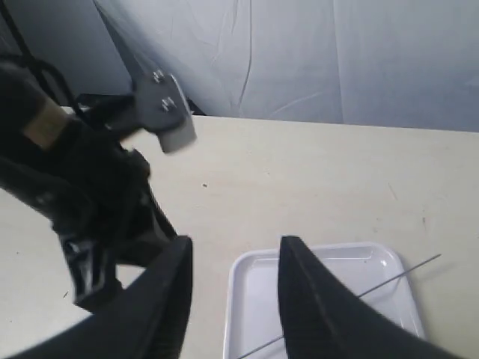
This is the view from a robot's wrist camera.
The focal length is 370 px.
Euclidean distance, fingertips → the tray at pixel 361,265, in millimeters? 351
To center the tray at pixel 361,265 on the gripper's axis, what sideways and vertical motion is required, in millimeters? 146 right / 188 down
